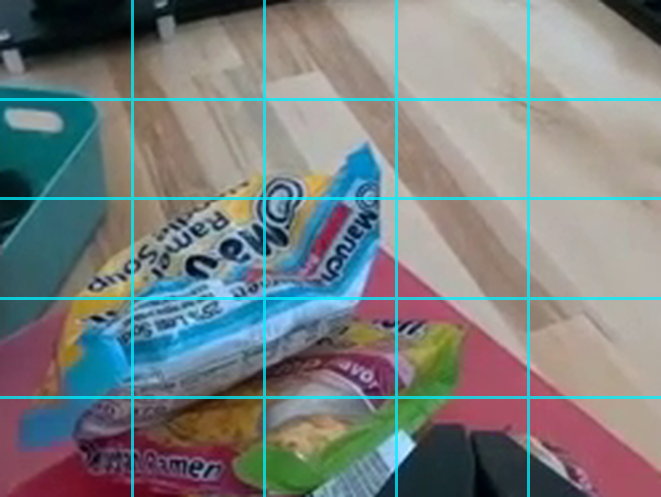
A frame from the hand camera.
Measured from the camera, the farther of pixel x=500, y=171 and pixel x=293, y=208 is pixel x=500, y=171.
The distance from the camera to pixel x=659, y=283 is 42cm.
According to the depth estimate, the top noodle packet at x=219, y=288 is 28cm from the camera.
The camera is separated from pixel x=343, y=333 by 32cm.
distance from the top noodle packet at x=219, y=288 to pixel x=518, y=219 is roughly 24cm
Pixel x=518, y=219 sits 47cm from the camera.
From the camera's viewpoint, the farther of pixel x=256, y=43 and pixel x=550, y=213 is pixel x=256, y=43.
